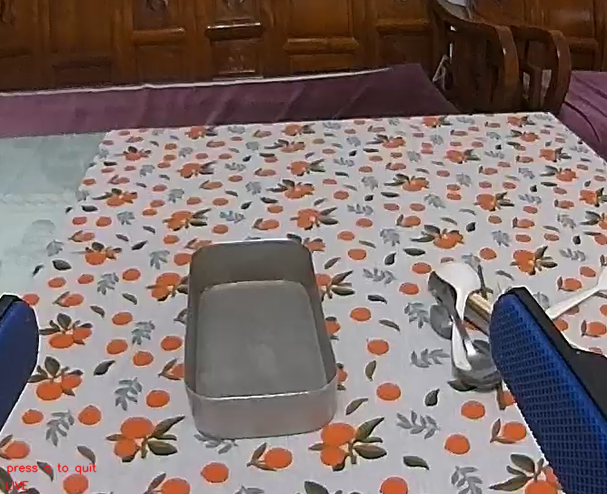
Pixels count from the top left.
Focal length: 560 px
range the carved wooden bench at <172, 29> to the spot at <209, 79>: 18.2 centimeters.
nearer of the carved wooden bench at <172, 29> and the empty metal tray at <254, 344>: The empty metal tray.
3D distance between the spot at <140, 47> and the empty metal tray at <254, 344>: 123.4 centimeters.
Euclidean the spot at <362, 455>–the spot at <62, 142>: 76.5 centimeters.
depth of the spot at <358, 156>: 87.2 centimeters.
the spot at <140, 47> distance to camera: 149.1 centimeters.
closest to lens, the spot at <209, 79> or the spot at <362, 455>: The spot at <362, 455>.
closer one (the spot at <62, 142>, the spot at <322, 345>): The spot at <322, 345>.
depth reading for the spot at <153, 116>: 130.9 centimeters.
